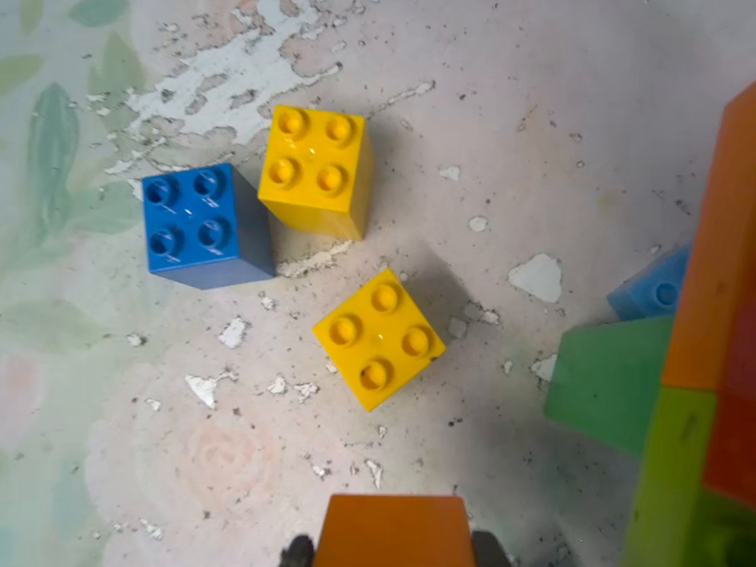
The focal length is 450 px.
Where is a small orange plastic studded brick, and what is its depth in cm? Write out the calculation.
Location: (378, 338)
Edges: (349, 299), (408, 381)
Size in pixels = sqrt((408 - 349)^2 + (381 - 299)^2) = 101 px
Real size ≈ 3.1 cm
Depth = focal length * real size / size in pixels = 450 * 3.1 / 101 = 13.8 cm
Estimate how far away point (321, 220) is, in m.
0.16
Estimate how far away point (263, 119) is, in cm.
19.5
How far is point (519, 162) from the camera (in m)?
0.19
